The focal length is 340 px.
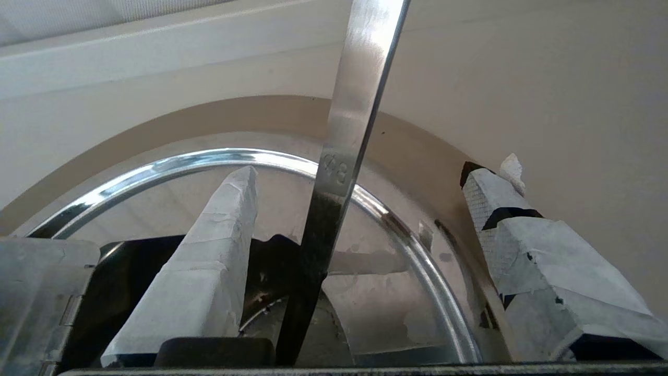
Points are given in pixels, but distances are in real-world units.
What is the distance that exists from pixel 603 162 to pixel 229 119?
0.168m

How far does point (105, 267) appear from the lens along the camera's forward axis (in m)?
0.146

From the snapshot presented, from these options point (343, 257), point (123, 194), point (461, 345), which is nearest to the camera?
point (461, 345)

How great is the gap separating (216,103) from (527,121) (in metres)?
0.155

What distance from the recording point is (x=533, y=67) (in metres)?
0.159

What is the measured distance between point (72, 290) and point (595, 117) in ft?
0.759

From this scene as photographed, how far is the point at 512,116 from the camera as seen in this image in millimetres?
149

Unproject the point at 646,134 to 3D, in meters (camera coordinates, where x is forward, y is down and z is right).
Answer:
(0.132, -0.022, 0.123)

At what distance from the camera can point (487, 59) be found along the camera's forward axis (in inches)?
6.57

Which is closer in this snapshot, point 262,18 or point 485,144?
point 485,144

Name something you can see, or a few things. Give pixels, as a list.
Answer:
- strip [349, 130]

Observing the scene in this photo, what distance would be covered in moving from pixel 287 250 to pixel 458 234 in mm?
69

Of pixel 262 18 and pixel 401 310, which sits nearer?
pixel 401 310

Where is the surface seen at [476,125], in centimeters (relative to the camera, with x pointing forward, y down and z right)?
(15.0, -2.9, 6.3)

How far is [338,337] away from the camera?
125mm

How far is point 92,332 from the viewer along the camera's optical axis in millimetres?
132

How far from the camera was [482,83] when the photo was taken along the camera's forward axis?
0.527ft

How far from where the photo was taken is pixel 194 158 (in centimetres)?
16.6
